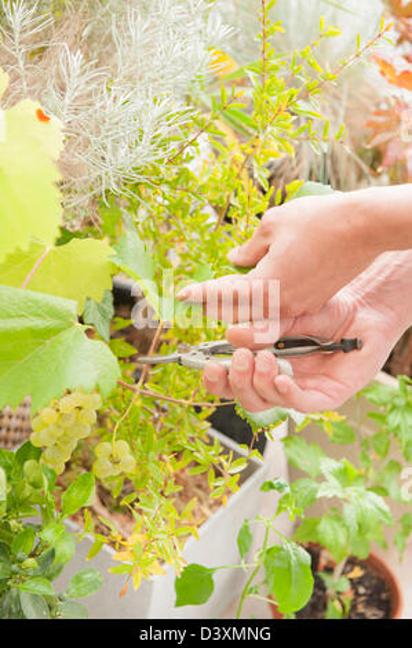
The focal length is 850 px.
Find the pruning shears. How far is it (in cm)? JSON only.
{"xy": [279, 349], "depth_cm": 71.6}
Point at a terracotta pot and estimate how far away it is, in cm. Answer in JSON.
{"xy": [385, 575], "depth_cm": 101.7}
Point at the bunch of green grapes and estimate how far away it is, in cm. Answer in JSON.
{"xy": [64, 426], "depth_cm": 62.3}
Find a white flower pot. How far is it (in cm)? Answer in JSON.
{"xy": [193, 552], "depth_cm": 76.6}
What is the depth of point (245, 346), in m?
0.678
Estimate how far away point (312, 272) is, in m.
0.680
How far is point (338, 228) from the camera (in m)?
0.648
